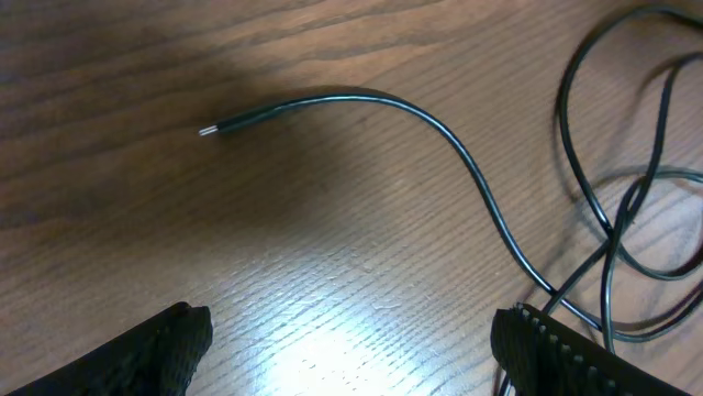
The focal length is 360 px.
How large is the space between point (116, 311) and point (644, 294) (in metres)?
0.29

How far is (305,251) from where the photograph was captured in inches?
6.49

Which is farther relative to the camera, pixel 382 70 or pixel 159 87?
pixel 382 70

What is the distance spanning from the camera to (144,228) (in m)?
0.15

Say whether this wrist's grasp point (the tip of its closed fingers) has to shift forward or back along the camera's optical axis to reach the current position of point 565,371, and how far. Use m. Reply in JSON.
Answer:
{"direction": "back", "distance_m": 0.023}

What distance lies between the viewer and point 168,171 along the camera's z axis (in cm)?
14.9

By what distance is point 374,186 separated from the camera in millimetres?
176

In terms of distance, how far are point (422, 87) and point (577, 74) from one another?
109 millimetres

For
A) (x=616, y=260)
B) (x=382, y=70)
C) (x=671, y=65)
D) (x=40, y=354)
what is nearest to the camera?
(x=40, y=354)

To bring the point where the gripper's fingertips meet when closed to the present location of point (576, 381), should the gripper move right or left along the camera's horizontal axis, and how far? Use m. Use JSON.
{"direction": "right", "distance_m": 0.044}

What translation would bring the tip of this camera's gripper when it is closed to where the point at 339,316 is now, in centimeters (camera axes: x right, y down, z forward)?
(-0.6, 2.2, 7.3)

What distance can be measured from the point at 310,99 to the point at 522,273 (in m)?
0.15

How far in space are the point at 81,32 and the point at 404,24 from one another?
144mm

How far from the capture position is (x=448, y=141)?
0.19 m

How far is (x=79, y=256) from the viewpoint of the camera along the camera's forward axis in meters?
0.14

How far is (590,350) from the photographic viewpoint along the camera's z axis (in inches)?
2.71

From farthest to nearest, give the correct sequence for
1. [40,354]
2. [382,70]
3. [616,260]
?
[616,260], [382,70], [40,354]

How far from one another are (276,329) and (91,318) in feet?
0.24

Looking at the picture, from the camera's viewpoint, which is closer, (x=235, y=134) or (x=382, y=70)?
(x=235, y=134)

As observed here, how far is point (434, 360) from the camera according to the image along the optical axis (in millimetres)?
182

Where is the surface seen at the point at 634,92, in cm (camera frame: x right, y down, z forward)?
(18.4, -6.9, 23.2)

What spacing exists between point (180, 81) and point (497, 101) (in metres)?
0.16

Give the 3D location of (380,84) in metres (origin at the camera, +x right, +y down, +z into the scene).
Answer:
(0.013, -0.057, 0.179)

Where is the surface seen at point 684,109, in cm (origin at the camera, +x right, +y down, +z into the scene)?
(23.0, -6.2, 24.6)

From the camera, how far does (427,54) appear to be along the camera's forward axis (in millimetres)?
188

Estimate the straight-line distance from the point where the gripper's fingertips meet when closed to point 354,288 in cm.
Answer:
7.6

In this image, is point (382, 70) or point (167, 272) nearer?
point (167, 272)
